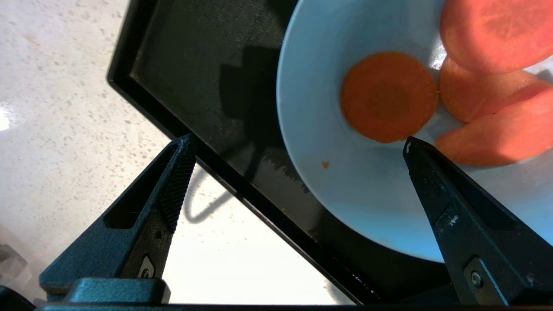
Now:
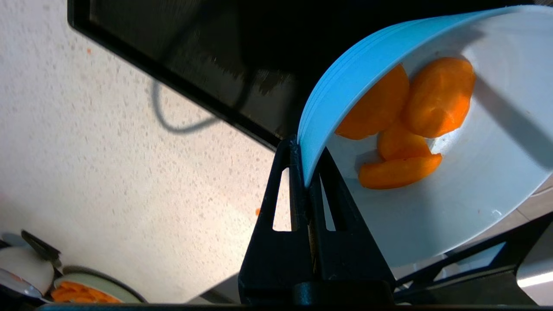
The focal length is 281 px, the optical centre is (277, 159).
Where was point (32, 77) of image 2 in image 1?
[98, 173]
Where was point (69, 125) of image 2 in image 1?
hidden
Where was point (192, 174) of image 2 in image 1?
[244, 283]
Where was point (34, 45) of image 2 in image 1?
[107, 148]
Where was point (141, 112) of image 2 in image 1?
[201, 219]
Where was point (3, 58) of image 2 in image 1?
[77, 155]
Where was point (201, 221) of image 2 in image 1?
out of view
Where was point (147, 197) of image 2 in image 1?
[190, 295]
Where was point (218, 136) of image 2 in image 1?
[280, 253]
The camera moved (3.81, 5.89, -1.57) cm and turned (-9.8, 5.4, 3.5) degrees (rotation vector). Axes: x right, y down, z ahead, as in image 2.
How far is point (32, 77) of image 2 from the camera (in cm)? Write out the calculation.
Same point in image 1: (98, 173)
Lens distortion: small
Without the rotation = (98, 173) rotated by (9.8, -5.4, -3.5) degrees = (57, 137)
Disparity in y = 137 - 77 = 60 px
Pixels from centre = 137 - 159 = -22 px
Depth = (focal length · move down - pixels from centre · move ahead) / disparity = (281 · 5.89 - (-22) · (-1.57)) / 60 = (1655.09 - 34.54) / 60 = 1620.55 / 60 = 27.0 cm
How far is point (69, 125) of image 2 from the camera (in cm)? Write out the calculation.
Same point in image 1: hidden, so can't triangulate
Depth by eye ≈ 29.4 cm
